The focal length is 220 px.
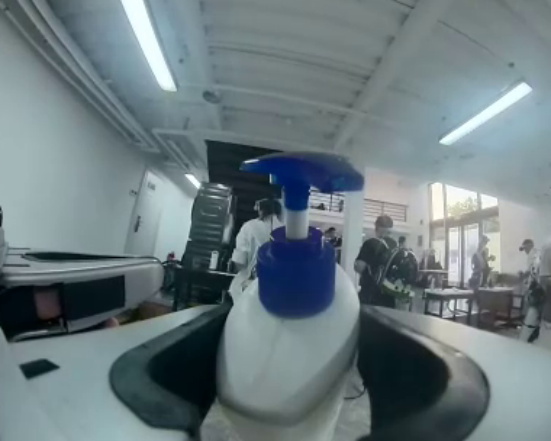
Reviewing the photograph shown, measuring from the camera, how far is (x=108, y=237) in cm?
302.1

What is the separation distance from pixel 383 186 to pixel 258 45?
4.273m

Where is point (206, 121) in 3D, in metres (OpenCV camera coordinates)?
(-1.006, -1.389, 2.885)

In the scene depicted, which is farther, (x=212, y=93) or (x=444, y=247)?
(x=444, y=247)

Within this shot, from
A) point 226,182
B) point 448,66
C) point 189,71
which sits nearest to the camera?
point 448,66

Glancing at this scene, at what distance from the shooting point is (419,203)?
190.32 inches

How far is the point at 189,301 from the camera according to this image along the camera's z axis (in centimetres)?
255.8

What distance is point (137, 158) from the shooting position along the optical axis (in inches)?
132.65

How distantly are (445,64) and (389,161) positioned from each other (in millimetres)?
1744

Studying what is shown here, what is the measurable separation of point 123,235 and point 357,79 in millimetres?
4135

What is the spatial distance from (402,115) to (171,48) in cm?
254.8

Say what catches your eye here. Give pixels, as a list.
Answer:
- bottle [286,347]

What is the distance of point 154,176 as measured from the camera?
401.1cm

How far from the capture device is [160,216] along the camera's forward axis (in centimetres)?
460.3

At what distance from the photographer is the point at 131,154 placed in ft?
10.448

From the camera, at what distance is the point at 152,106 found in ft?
8.644

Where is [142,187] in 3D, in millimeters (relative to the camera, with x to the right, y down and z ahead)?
(-2430, -551, 3710)

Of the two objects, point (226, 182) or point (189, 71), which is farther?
point (226, 182)
